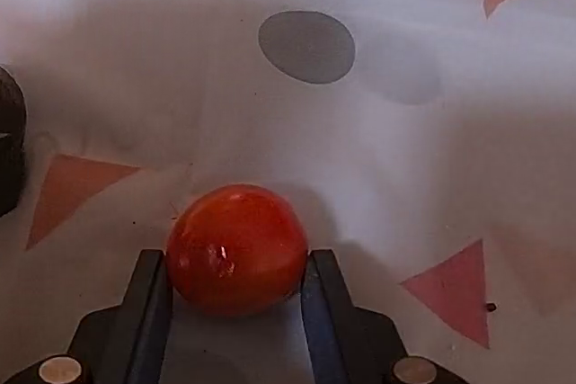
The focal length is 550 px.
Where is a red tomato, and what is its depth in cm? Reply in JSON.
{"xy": [236, 251], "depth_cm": 10.9}
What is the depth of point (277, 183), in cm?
14.0
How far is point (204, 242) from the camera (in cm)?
11.0
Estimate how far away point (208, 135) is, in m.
0.15
